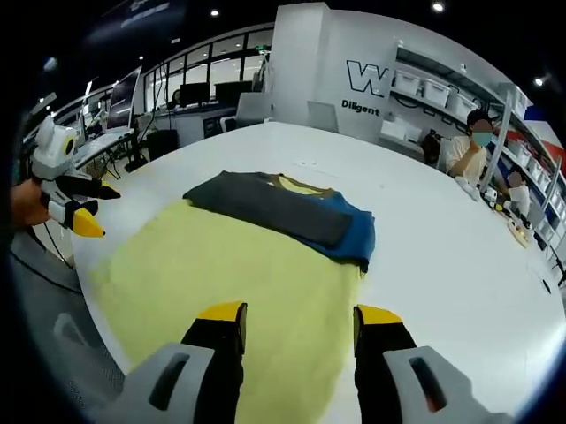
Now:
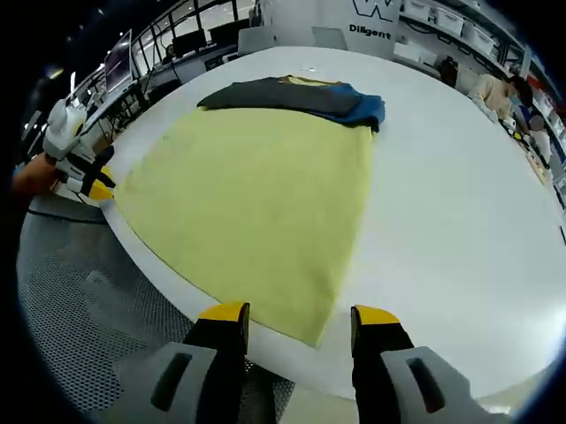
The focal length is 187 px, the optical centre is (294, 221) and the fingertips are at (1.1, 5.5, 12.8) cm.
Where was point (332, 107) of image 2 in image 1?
[320, 233]
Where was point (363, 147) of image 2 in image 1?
[349, 295]
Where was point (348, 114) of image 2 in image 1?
[336, 245]
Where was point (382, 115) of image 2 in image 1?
[372, 244]
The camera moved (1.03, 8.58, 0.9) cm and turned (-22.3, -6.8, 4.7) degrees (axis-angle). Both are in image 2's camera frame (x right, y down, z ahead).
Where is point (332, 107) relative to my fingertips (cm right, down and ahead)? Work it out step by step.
In image 1: (320, 233)
Lens distortion: too large to triangulate
Estimated depth ~ 25.0 cm
Right of the camera ~ 5.9 cm
Down from the camera ~ -18.0 cm
Offset = (right, down, depth) - fingertips = (5.9, -18.0, 25.0) - (1.1, 5.5, 12.8) = (4.8, -23.5, 12.2) cm
Between the fingers? no
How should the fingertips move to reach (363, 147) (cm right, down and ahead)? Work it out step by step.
In image 1: (349, 295)
Lens distortion: too large to triangulate
Estimated depth ~ 19.8 cm
Right of the camera ~ 8.1 cm
Down from the camera ~ -8.7 cm
Offset = (right, down, depth) - fingertips = (8.1, -8.7, 19.8) - (1.1, 5.5, 12.8) = (7.0, -14.2, 7.0) cm
Between the fingers? no
